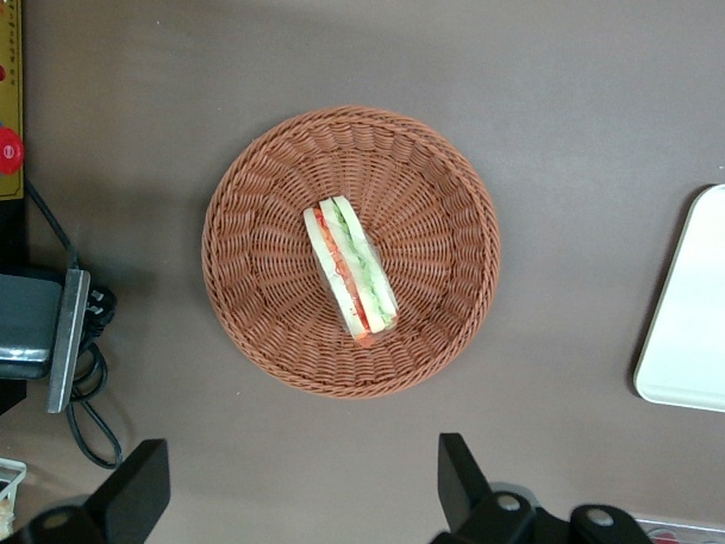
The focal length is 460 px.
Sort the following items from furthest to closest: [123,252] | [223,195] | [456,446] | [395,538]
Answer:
1. [395,538]
2. [123,252]
3. [223,195]
4. [456,446]

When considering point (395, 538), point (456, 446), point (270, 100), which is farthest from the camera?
point (395, 538)

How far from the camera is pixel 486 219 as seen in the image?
1.459 feet

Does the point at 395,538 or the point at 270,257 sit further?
the point at 395,538

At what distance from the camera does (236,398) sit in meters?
0.552

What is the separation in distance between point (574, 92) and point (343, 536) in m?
0.603

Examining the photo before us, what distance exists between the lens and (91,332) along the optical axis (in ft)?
1.651

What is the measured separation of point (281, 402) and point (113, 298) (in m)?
0.224

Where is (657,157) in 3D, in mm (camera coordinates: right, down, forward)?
(318, -123, 491)

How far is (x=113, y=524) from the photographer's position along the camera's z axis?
111mm

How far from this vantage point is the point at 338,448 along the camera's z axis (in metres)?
0.570

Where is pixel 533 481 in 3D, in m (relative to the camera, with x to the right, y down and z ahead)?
(0.222, 0.272, 0.585)

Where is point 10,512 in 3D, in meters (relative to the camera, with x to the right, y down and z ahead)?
(-0.431, 0.295, 0.568)

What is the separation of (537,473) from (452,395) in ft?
0.529

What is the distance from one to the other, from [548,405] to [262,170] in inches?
17.03

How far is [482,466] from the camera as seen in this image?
579mm

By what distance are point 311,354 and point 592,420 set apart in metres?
0.361

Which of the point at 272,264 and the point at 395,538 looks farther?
the point at 395,538

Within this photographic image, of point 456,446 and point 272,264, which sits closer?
point 456,446

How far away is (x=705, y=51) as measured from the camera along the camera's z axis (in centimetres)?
46.7

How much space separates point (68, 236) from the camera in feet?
1.655

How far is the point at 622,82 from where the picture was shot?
1.551 ft

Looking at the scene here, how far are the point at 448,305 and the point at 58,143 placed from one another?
441mm
